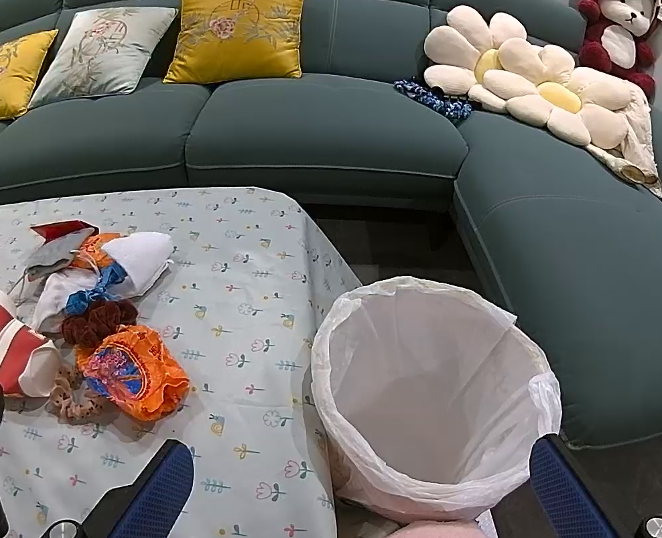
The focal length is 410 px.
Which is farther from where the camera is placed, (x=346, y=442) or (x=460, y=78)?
(x=460, y=78)

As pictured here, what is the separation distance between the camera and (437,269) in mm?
1230

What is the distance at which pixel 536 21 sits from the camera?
132.8 cm

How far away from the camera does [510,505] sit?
0.69 metres

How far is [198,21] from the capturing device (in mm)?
1124

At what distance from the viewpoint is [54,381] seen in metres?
0.34

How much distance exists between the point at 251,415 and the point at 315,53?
1275 mm

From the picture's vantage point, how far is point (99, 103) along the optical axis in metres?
1.01

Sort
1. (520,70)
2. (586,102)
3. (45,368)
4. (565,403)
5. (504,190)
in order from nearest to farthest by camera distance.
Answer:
(45,368)
(565,403)
(504,190)
(586,102)
(520,70)

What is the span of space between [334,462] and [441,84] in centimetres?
128.1

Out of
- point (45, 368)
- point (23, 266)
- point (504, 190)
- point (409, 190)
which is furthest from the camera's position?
point (409, 190)

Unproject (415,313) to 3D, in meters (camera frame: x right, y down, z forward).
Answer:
(0.098, 0.051, 0.474)

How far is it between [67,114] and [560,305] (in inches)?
51.62

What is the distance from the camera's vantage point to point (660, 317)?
1.934 ft

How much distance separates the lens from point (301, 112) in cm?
101.0

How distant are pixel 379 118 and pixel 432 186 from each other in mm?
226

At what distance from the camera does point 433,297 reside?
1.521 ft

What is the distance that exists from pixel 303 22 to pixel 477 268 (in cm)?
101.1

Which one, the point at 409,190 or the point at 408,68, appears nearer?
the point at 409,190

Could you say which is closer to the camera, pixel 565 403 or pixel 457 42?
pixel 565 403

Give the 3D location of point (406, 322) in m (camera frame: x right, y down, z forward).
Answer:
(0.089, 0.062, 0.481)

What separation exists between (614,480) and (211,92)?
155.2 cm

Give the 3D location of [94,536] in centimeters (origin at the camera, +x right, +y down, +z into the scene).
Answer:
(-5.1, 5.3, 6.3)
